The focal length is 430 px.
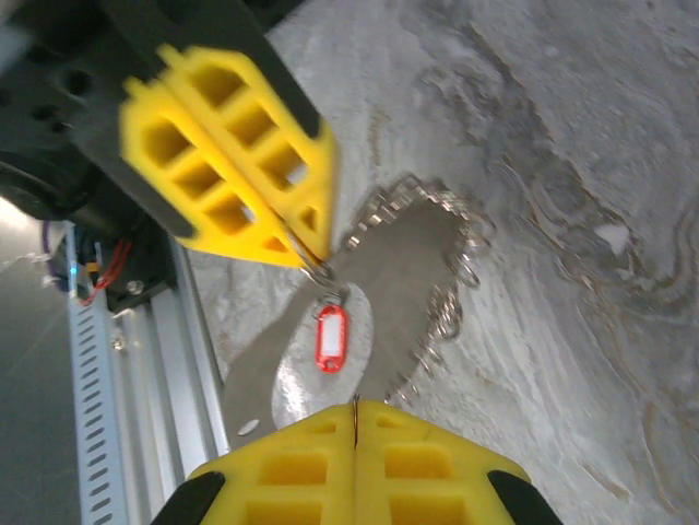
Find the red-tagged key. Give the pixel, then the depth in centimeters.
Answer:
[331, 337], 30.7 centimeters

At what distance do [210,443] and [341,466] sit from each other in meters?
0.283

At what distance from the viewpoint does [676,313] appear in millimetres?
248

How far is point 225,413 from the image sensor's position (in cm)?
31.4

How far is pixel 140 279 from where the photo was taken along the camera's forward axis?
389 mm

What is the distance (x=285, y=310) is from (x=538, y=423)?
0.628 ft

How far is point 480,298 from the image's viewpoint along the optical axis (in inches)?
11.40

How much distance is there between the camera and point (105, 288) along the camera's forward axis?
398 millimetres

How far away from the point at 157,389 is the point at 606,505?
1.036 feet

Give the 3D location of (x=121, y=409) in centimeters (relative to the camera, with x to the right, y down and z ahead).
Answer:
(-18.7, 11.9, 34.5)

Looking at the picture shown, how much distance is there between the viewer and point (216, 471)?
64 mm

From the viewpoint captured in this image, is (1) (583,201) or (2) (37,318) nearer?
(1) (583,201)

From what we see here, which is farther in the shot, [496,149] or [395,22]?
[395,22]

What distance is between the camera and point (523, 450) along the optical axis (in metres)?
0.244

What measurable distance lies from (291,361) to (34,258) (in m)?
0.343

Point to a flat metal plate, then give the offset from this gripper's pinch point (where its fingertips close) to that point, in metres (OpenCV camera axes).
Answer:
(410,256), offset (0.043, -0.040, 0.226)

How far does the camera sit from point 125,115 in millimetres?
104

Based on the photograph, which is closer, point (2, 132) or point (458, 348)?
point (2, 132)

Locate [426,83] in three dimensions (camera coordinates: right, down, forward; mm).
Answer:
(69, -163, 387)
